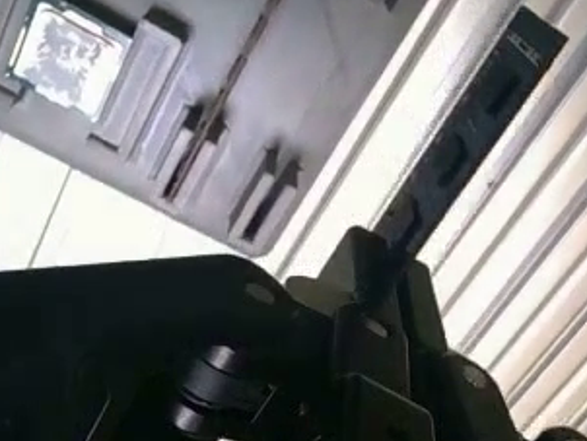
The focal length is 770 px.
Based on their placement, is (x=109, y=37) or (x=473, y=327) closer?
(x=109, y=37)

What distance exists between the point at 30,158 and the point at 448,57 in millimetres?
181

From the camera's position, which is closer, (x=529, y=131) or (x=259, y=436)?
(x=259, y=436)

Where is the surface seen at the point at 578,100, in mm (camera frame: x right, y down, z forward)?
(119, -50, 321)

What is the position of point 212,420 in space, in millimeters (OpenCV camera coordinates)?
(-11, 28, 106)

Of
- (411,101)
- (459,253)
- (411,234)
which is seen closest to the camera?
(411,234)

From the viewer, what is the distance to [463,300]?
0.36m

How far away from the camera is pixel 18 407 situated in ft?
0.25

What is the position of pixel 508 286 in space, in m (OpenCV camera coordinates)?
(0.102, 0.031, 0.359)

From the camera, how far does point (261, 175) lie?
313 mm

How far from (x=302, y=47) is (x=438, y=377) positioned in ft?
0.70

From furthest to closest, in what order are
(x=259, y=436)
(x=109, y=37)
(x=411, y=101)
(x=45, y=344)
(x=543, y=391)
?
(x=543, y=391), (x=411, y=101), (x=109, y=37), (x=259, y=436), (x=45, y=344)

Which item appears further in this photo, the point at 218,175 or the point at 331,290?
the point at 218,175

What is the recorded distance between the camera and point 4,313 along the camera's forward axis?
0.09 metres

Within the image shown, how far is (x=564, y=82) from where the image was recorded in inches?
12.54

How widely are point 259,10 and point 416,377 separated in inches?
8.38

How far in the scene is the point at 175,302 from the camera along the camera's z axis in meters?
0.10

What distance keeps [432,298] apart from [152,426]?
6.2cm

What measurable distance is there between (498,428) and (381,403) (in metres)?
0.03

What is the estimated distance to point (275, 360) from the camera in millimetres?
107

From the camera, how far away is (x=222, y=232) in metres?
0.34

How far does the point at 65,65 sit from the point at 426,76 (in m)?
0.14

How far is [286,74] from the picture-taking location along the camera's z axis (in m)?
0.31
